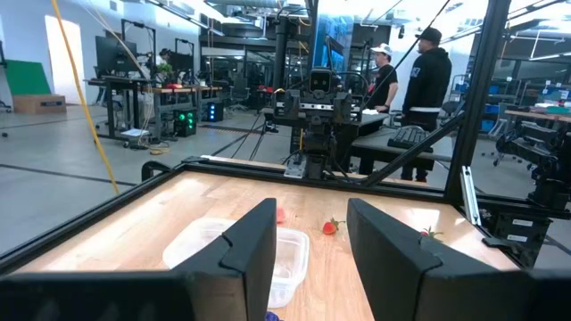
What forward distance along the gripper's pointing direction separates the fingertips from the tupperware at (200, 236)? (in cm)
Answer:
Roughly 30.2 cm ahead of the tips.
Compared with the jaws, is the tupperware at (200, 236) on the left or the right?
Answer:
Left.
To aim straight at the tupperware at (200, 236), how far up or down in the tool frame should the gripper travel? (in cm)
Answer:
Approximately 21.7 cm down.
